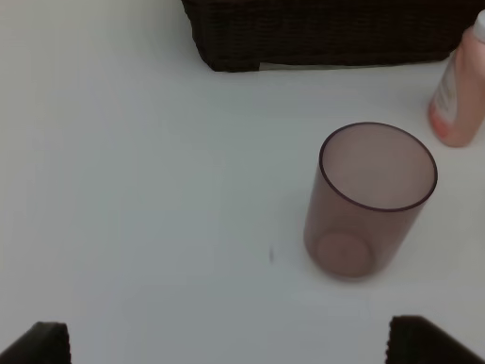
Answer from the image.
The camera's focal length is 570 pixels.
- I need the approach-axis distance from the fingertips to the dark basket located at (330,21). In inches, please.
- 15.6 inches.
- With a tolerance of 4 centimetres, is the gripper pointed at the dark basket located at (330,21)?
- Nope.
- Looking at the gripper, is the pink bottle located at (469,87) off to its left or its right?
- Right.
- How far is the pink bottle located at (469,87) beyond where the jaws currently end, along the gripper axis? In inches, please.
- 12.9 inches.
